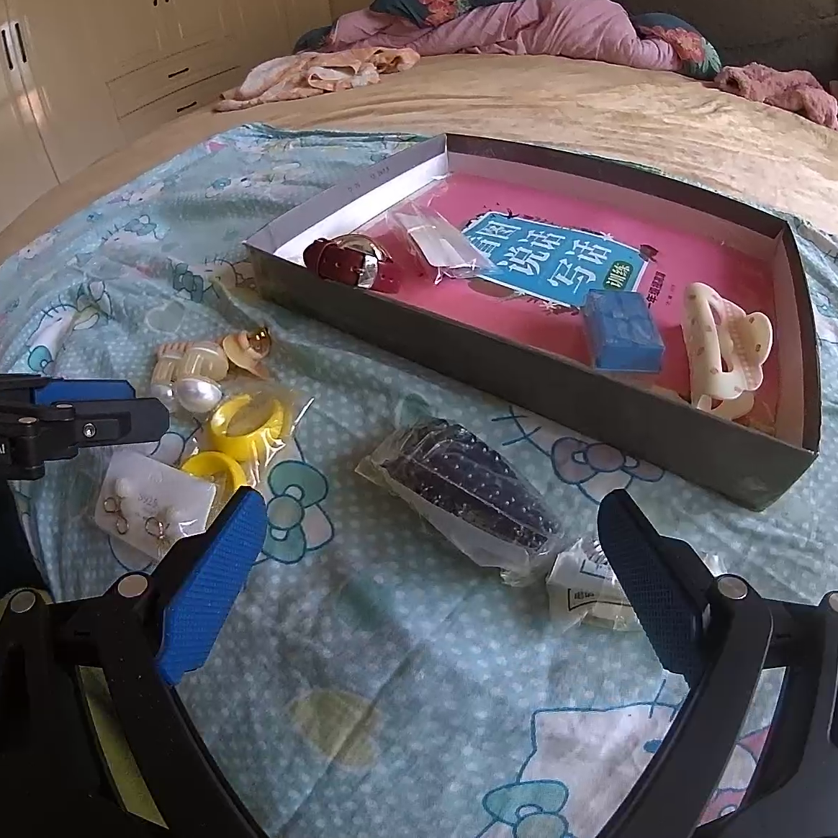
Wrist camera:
To grab the grey box located at <551, 392>, should the gripper move toward the left or right side of the image?
Answer: Right.
To push the grey box located at <551, 392> off the nearer of the photo's left and right edges, which side of it do I poke, right or left?
Answer: Left.
Looking through the camera, which side of the red watch does the small white packet located at <587, 594> not sit on, left or right?
Answer: Left.
If a ripple spread out evenly in all directions from the camera, which object would it pass second, the small white packet located at <587, 594> or the red watch?
Answer: The red watch.
A tight bounding box around the red watch must grow to also include the small white packet located at <587, 594>. Which side edge has to be pushed outward, the right or left one?
Answer: Right.
Compared with panning left, does panning the camera right carry less or more chance of the blue box located at <623, 331> blocking the middle of the view?
Answer: More.
